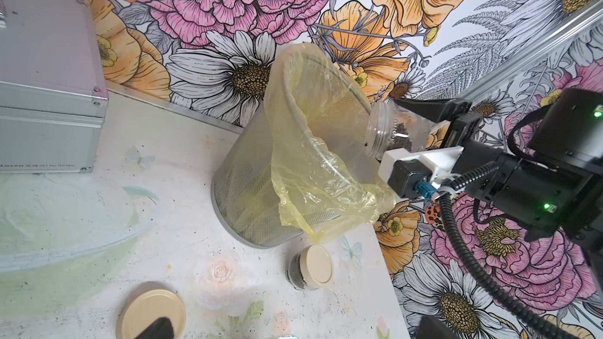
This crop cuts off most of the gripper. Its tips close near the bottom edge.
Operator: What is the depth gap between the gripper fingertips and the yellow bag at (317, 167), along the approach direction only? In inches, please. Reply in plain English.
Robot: Looking down the gripper's axis, the fingertips are behind the yellow bag at (317, 167) by 8.7 inches.
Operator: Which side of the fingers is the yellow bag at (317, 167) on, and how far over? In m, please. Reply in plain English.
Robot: Measured left/right from the fingertips, the yellow bag at (317, 167) sits 0.022 meters right.
